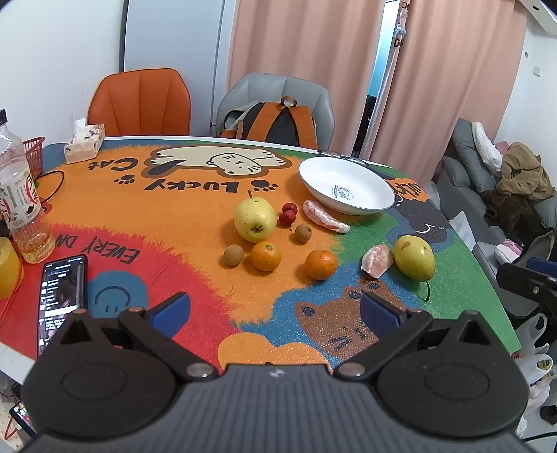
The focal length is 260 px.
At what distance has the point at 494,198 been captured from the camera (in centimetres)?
141.7

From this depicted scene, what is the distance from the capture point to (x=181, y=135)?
3.516 feet

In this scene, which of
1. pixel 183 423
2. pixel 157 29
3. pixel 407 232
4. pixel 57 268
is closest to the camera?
pixel 183 423

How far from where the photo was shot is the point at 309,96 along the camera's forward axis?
3.124 feet

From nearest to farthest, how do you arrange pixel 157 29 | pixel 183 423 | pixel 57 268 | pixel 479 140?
pixel 183 423
pixel 57 268
pixel 157 29
pixel 479 140

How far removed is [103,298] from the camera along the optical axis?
0.258 metres

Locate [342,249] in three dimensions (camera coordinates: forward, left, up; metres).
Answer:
(0.401, -0.105, -0.027)

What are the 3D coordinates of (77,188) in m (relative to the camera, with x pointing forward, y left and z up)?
(0.413, 0.411, 0.090)

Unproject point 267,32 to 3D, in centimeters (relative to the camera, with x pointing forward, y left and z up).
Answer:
(126.7, 5.5, 124.9)

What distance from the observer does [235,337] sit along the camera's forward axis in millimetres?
262

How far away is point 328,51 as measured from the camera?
136.2 centimetres

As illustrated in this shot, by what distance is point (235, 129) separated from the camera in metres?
0.892

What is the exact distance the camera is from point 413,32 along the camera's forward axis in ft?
3.899

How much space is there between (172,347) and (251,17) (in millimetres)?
1785

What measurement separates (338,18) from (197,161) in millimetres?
1493

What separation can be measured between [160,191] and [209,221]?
13.1 centimetres

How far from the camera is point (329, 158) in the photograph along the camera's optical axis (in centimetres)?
57.4

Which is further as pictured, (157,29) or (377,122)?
(377,122)

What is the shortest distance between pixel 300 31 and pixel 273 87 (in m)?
0.741

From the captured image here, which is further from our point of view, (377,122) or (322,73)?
(377,122)

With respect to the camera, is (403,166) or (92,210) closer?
(92,210)

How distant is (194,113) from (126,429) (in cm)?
132.3

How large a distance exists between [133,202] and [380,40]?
1862mm
